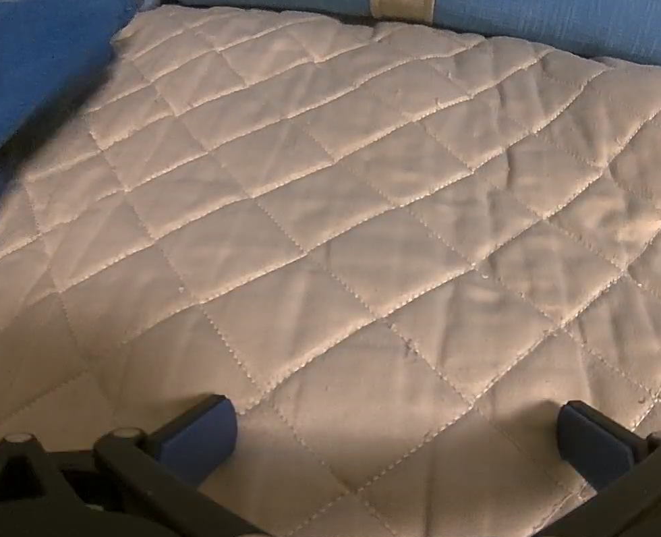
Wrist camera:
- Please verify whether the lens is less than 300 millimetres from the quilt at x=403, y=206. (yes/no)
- yes
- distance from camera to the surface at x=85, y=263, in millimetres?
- 195 millimetres
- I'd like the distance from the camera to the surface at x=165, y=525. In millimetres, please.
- 66 millimetres
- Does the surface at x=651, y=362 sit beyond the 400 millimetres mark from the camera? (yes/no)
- no
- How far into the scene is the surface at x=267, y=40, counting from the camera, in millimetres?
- 298 millimetres
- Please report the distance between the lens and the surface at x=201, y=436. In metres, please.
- 0.111 metres
